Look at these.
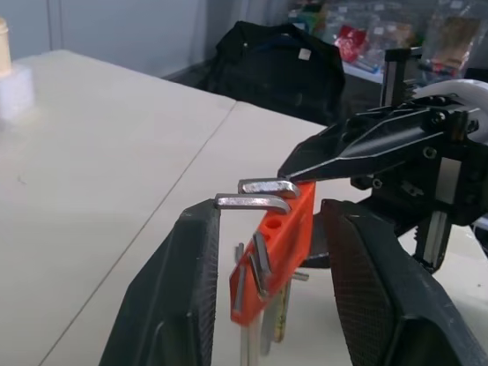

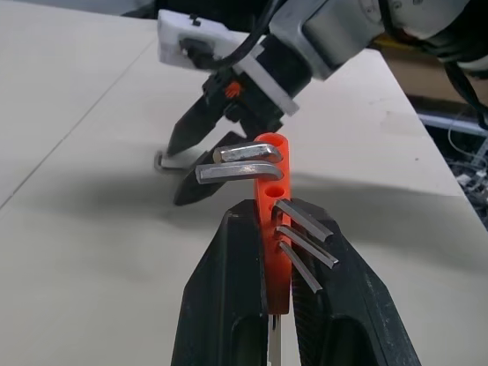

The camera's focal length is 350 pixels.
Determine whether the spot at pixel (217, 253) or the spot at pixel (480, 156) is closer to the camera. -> the spot at pixel (217, 253)
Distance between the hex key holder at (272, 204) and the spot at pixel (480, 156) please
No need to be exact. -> 154 cm
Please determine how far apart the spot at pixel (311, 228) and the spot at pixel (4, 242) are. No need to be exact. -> 23 cm
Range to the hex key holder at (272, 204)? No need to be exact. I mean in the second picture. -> 8 cm
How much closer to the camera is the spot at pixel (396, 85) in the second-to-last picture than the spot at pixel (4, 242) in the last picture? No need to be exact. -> 6 cm
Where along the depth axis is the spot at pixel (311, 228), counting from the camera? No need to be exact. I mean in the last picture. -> 7 cm
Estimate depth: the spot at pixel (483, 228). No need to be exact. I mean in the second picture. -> 30 cm
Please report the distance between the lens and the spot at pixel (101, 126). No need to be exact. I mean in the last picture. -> 34 cm
